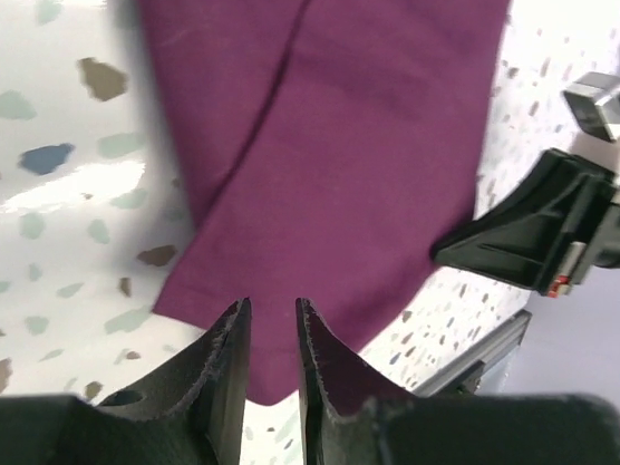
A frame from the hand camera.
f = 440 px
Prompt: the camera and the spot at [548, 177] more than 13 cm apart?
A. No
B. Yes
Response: B. Yes

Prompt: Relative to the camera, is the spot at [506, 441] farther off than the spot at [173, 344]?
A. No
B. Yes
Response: A. No

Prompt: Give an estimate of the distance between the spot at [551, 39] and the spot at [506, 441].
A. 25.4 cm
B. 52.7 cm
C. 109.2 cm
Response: B. 52.7 cm

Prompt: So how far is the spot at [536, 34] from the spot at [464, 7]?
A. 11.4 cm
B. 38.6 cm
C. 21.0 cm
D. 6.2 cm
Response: C. 21.0 cm

